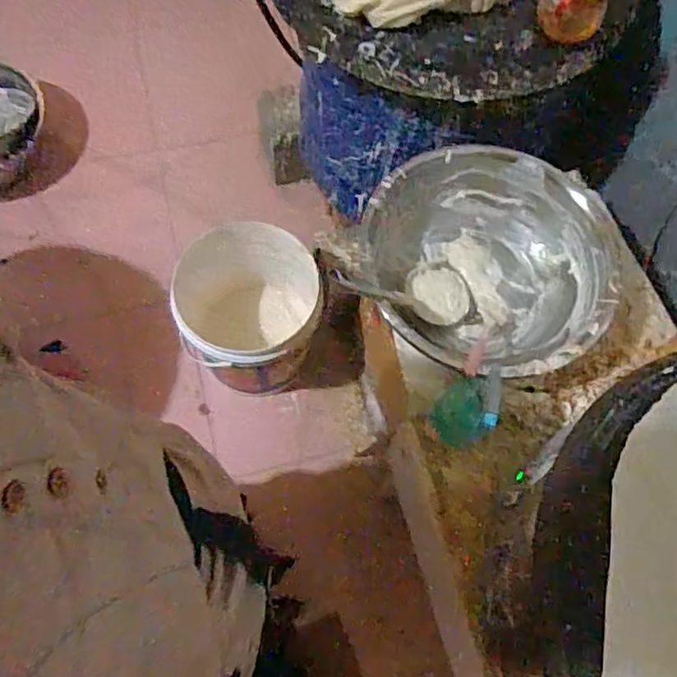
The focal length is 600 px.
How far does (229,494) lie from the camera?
568mm

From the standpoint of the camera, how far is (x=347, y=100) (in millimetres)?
1157

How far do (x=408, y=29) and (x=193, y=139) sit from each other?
107.2 centimetres

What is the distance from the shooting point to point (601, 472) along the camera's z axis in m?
0.659

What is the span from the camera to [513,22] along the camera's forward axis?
3.181 ft

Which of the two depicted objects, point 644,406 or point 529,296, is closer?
point 644,406

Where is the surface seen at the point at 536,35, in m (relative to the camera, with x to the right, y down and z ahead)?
(0.319, -0.487, 0.968)

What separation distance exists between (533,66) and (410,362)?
52.3 centimetres

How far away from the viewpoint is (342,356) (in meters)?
1.497

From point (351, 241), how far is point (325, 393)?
0.385 m

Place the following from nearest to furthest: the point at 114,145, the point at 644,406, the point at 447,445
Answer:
the point at 644,406 < the point at 447,445 < the point at 114,145

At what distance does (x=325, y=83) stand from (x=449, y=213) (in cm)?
35.1

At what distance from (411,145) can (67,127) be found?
1.082 meters

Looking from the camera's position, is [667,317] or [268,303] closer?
[667,317]

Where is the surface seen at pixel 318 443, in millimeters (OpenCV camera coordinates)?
(-50, 261, 1500)

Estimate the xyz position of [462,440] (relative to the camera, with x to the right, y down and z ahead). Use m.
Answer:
(0.187, 0.153, 0.903)

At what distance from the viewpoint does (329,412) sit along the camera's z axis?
59.49 inches

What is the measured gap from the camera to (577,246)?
3.358 ft

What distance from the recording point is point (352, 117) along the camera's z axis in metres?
1.181

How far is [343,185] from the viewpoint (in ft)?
4.452

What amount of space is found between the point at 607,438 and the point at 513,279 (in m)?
0.461

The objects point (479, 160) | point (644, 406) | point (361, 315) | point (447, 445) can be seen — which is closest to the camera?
point (644, 406)
